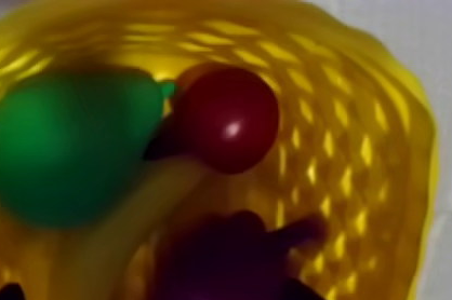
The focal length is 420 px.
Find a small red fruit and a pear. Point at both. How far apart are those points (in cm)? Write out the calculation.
Small red fruit: pixel (231, 117), depth ≈ 17.0 cm
Pear: pixel (65, 140), depth ≈ 14.4 cm
Gap in the image plane ≈ 6.4 cm
Depth gap = 17.0 - 14.4 = 2.6 cm
Straight-line distance = √(gap in the image plane² + depth gap²) = √(6.4² + 2.6²) = 6.9 cm
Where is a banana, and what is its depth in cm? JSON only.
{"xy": [117, 243], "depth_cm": 19.0}
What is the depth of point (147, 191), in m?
0.19
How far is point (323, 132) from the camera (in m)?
0.18
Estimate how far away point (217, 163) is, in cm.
18.5
